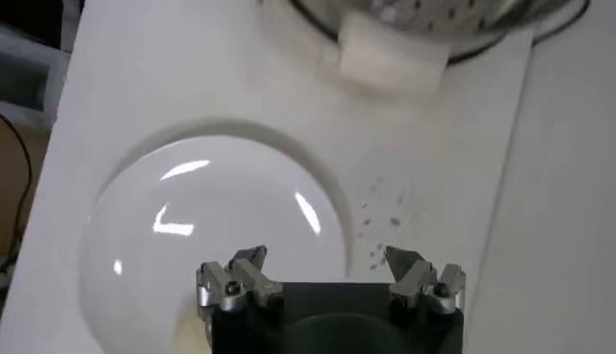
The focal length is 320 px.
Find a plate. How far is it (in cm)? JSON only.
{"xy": [212, 221], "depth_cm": 39.8}
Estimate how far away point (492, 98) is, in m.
0.476
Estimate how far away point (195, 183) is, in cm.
39.0
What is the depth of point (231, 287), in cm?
15.0
